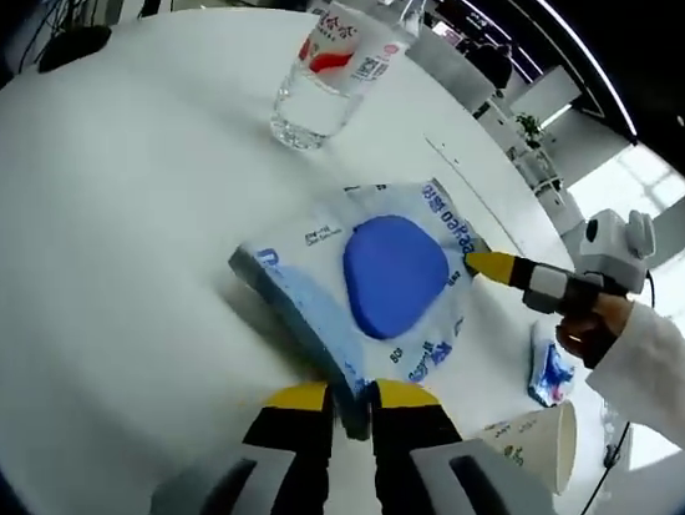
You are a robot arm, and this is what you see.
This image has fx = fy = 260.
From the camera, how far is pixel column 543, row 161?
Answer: 90 in
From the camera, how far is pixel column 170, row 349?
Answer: 4 in
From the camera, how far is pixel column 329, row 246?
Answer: 6 in
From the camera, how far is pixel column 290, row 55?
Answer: 11 in
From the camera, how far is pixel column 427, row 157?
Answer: 12 in
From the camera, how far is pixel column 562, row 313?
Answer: 7 in
